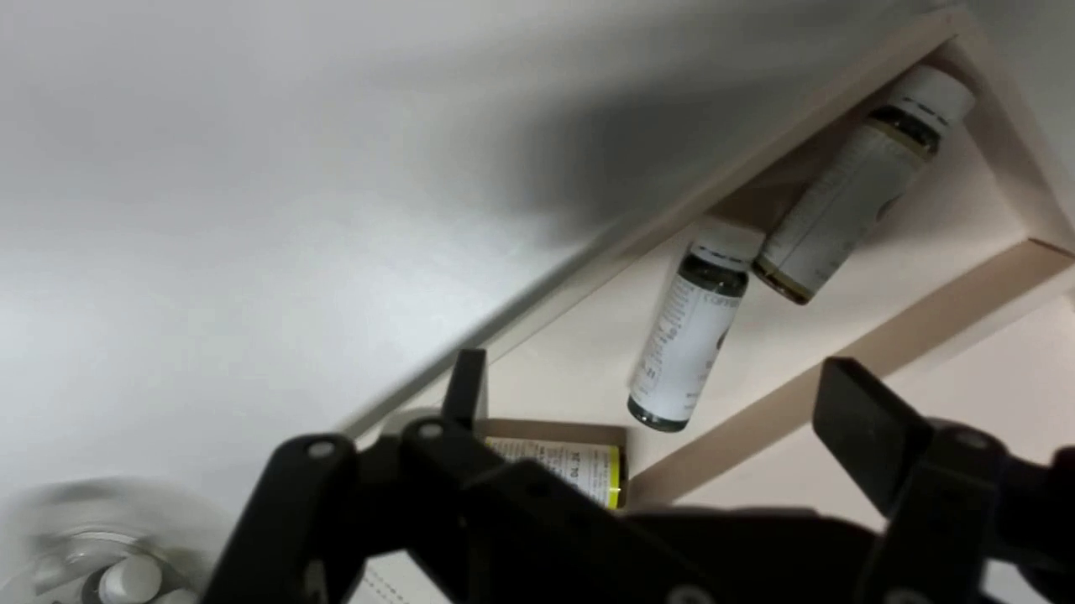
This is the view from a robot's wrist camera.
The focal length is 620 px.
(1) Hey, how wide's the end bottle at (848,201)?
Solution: It's about 2 cm across.
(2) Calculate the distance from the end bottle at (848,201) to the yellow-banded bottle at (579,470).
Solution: About 14 cm apart.
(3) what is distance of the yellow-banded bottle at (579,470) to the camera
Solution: Its depth is about 24 cm.
